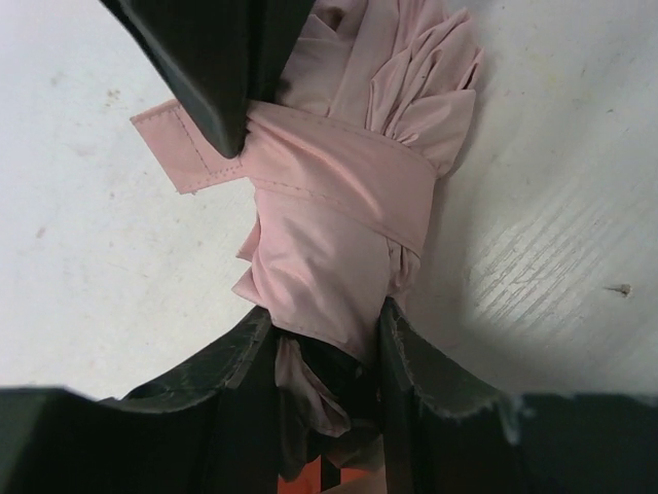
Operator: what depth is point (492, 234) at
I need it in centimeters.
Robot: 15.6 cm
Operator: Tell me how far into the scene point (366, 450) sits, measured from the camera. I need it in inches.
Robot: 5.5 in
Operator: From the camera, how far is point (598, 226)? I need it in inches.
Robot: 5.4 in
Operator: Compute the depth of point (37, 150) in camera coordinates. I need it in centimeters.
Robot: 38.7 cm
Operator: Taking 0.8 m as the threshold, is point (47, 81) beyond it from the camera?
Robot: nope
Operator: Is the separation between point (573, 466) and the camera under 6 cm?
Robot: yep
